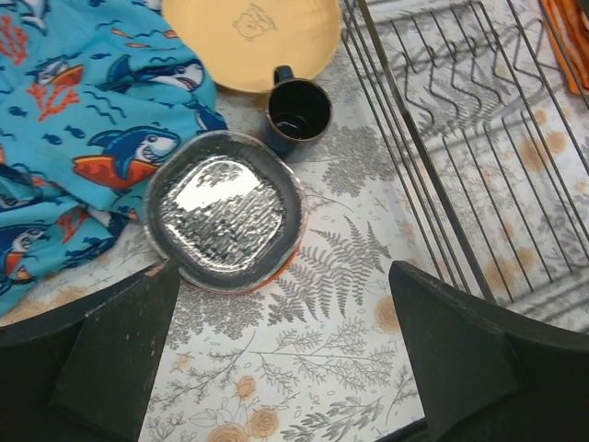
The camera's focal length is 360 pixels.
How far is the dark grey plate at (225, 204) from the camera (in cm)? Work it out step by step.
Physical size ≈ 14.6 cm
Edge pixels: (170, 158), (282, 266)
Size in the image = √((282 - 170)² + (266 - 158)²) = 156 px
Depth = focal length × physical size / size in the image = 360 × 14.6 / 156 = 33.7 cm
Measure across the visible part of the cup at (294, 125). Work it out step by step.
Physical size ≈ 7.1 cm
Edge pixels: (288, 154), (306, 79)
Size in the image = √((306 - 288)² + (154 - 79)²) = 77 px
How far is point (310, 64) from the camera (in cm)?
41.9
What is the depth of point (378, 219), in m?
0.413
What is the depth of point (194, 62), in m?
0.358
